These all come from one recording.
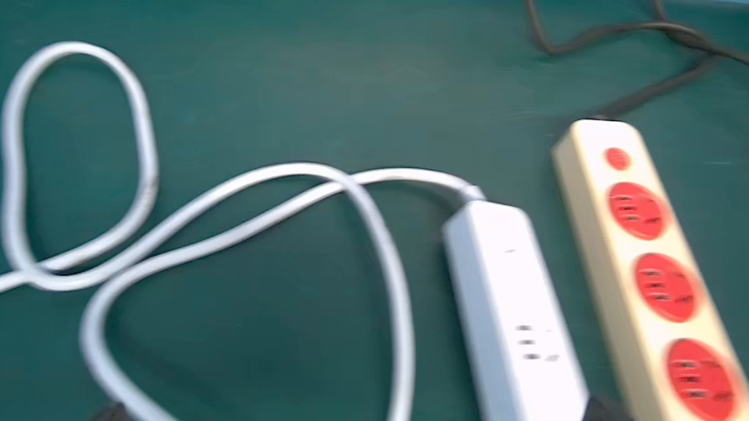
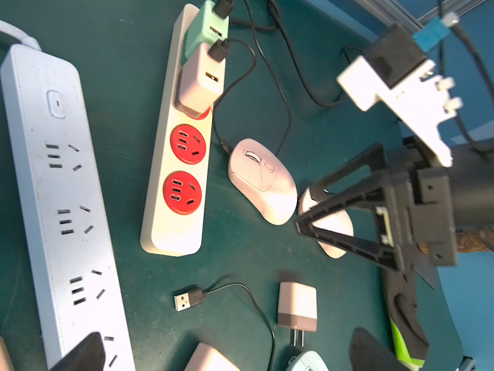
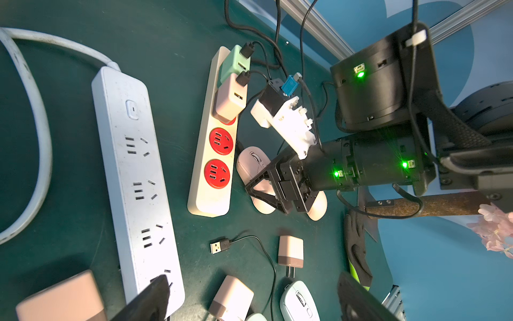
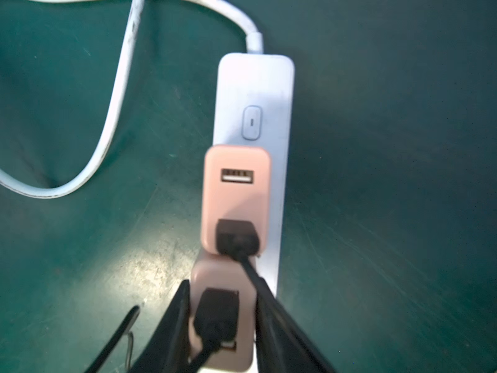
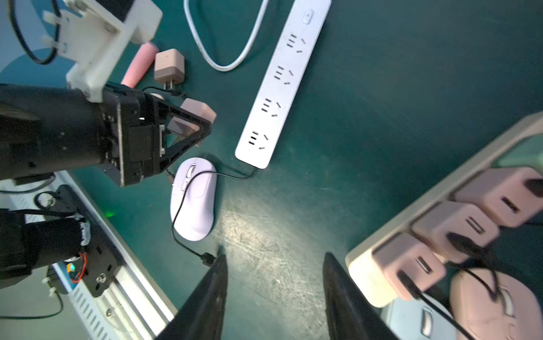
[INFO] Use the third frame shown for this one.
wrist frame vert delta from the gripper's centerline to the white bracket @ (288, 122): up by 4.5 centimetres
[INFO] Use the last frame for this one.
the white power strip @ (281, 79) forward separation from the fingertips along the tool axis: 20.2 centimetres
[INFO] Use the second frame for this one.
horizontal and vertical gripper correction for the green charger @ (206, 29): left by 1.7 centimetres, up by 9.9 centimetres
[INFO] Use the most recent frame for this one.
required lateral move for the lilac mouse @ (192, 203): left
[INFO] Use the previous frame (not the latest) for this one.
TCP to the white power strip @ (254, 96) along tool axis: 6.6 centimetres
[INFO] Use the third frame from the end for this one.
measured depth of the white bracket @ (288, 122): 20.5 centimetres
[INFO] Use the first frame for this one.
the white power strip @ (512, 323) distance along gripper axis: 9.4 centimetres
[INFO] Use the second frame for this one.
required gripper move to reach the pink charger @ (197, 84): left by 2.3 centimetres, up by 6.2 centimetres, forward by 15.3 centimetres
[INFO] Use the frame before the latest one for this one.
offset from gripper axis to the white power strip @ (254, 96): right by 1.5 centimetres, up by 7.2 centimetres
